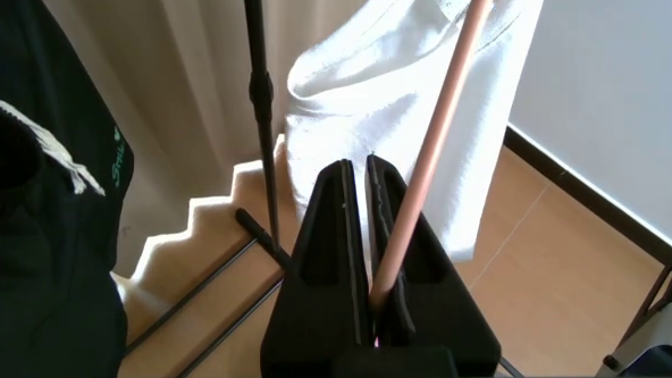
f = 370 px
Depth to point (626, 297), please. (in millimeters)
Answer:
Roughly 1314 millimeters from the viewpoint.
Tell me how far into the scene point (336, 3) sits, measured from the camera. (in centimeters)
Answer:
About 100.0 centimeters.
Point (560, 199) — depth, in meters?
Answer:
The depth is 1.482 meters.
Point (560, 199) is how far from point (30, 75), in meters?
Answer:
Straight line: 1.646 meters.
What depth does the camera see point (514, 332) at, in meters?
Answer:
Close to 1.216 meters.
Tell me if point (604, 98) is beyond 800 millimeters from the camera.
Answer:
yep
